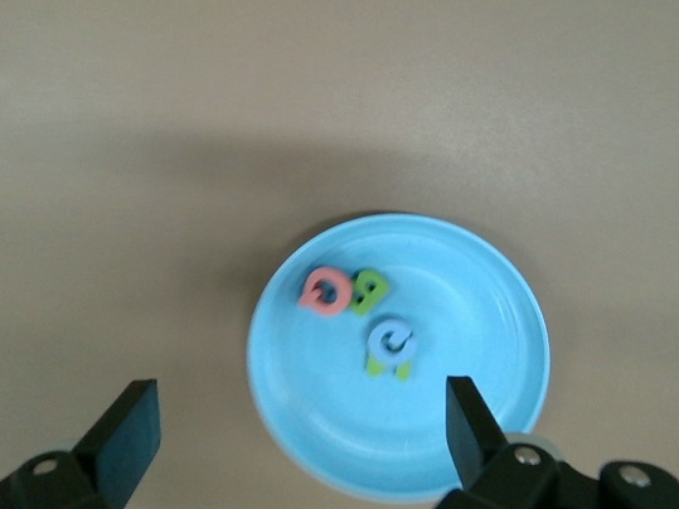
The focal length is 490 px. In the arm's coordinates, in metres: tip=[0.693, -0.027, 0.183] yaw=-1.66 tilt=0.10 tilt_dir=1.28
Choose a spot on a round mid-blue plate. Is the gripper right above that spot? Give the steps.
Round mid-blue plate: at (363, 430)
Spot straight below the gripper: (340, 274)
Offset right in the picture ≈ 0.014 m
Offset up in the picture ≈ -0.114 m
Picture right, in the arm's axes = (cos(yaw), sin(yaw)) = (cos(-1.66), sin(-1.66)) = (-0.089, -0.996)
Picture up, in the arm's axes = (-sin(yaw), cos(yaw)) = (0.996, -0.089)
Move = offset right · picture right + offset up · picture up = 0.014 · (-0.089, -0.996) + (-0.114) · (0.996, -0.089) = (-0.115, -0.004) m
New position = tip + move = (0.693, -0.027) + (-0.115, -0.004) = (0.578, -0.031) m
Length of the move = √((-0.115)² + (-0.004)²) = 0.115 m
Lined up (within 0.02 m)? 0.115 ≥ 0.02, so no
